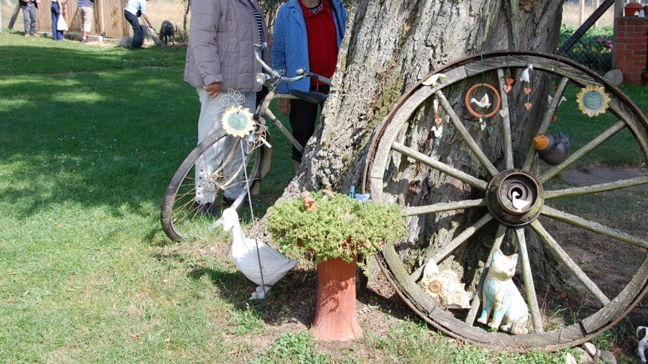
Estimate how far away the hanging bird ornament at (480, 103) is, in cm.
331.6
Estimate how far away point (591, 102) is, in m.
3.119
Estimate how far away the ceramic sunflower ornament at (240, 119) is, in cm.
358.6
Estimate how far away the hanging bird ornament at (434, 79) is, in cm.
323.2
